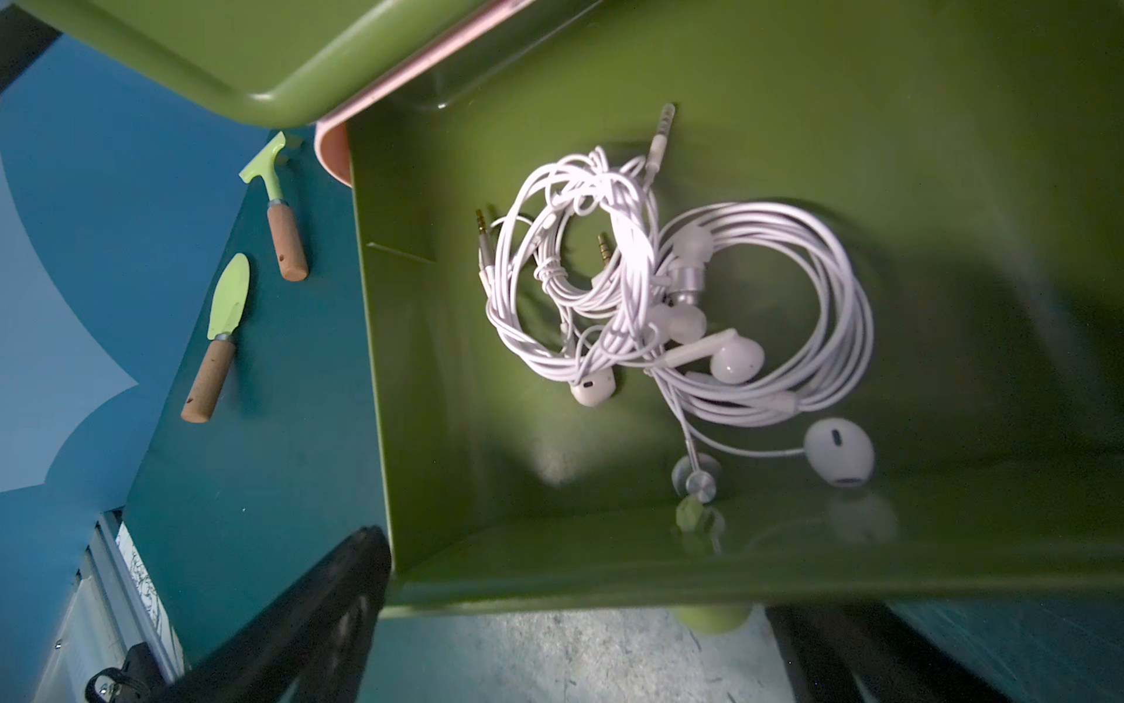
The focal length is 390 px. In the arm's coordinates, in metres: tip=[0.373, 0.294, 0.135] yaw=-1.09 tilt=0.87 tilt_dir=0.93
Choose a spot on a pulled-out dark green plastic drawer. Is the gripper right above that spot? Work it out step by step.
Pulled-out dark green plastic drawer: at (425, 365)
Spot straight below the gripper: (673, 512)
Gap right in the image ≈ -0.071 m
Gap up in the image ≈ 0.056 m
Image right, in the arm's axes = (cos(yaw), sin(yaw)) = (cos(-1.09), sin(-1.09)) = (0.462, -0.887)
Image up, in the arm's axes = (-sin(yaw), cos(yaw)) = (0.887, 0.462)
Move = gap right × image right + gap up × image up = -0.071 × (0.462, -0.887) + 0.056 × (0.887, 0.462) = (0.017, 0.089) m
New position = tip + move = (0.373, 0.294) + (0.017, 0.089) = (0.390, 0.383) m
Length of the move = √(0.017² + 0.089²) = 0.091 m
Lined up (within 0.02 m)? 0.091 ≥ 0.02, so no
